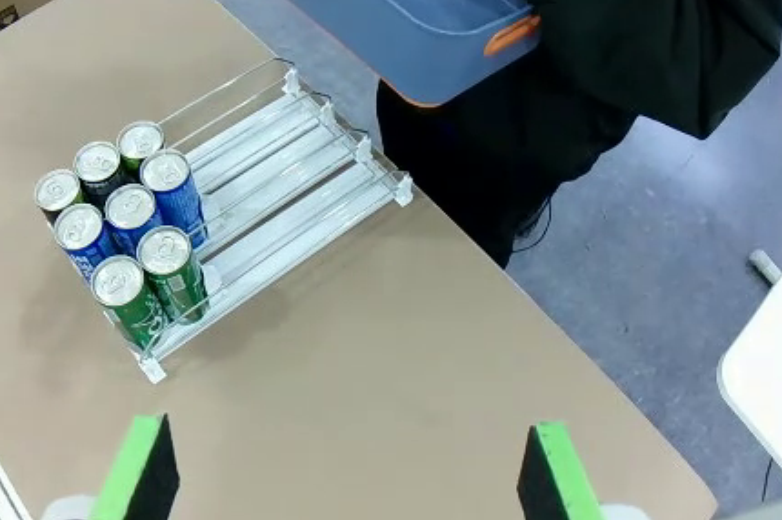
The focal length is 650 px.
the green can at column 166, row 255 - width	5.1 centimetres
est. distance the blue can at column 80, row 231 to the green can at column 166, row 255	9.4 centimetres
